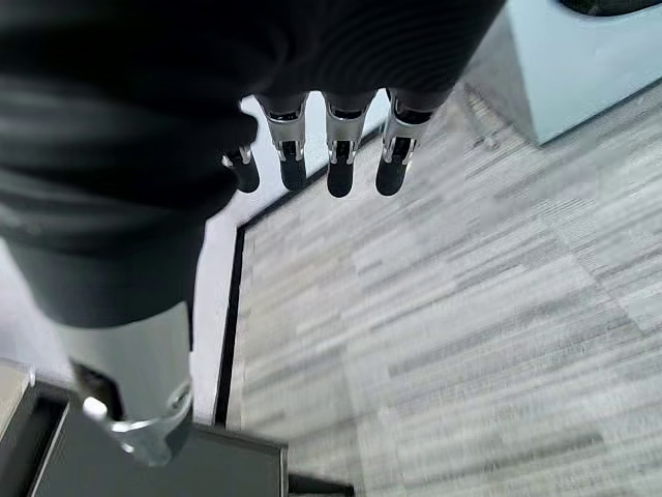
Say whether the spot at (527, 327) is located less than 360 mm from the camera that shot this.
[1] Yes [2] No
2
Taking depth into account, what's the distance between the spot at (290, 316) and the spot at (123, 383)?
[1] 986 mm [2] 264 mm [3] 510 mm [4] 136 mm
1
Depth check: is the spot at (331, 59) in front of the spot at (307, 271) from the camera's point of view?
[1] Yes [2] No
1
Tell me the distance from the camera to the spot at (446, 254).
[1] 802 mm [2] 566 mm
1
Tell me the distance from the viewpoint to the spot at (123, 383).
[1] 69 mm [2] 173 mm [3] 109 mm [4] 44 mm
1
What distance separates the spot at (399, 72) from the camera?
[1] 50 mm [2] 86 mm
2
